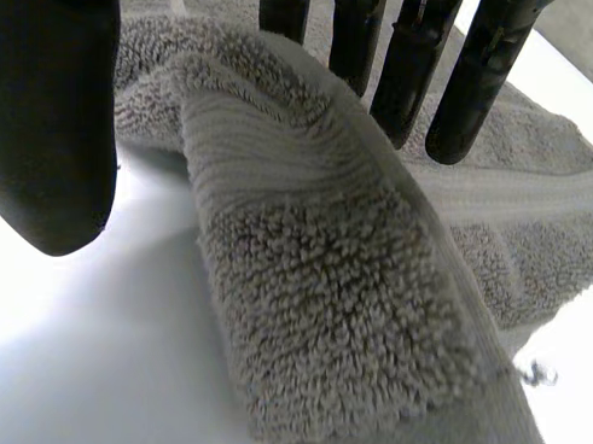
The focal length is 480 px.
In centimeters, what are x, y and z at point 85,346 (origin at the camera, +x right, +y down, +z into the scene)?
(-9.9, 5.9, 22.1)

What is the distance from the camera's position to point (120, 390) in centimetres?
21.6

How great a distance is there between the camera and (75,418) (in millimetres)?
205

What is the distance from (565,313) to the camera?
0.33 m

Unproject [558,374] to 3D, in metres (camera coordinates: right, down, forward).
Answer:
(0.164, 0.095, 0.304)

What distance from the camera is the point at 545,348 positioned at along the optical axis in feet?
1.03

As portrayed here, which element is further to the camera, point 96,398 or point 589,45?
point 589,45

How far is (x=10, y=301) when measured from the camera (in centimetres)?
22.0

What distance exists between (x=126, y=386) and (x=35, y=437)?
4.1 cm

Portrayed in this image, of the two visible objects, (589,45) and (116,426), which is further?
(589,45)

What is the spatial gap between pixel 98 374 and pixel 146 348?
0.02 metres

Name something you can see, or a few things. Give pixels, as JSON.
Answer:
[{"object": "towel", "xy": [346, 321]}]

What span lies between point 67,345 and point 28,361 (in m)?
0.02

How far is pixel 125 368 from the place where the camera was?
0.725ft

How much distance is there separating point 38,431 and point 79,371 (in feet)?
0.09

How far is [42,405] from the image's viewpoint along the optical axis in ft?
0.67

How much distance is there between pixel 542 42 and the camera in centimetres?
59.3
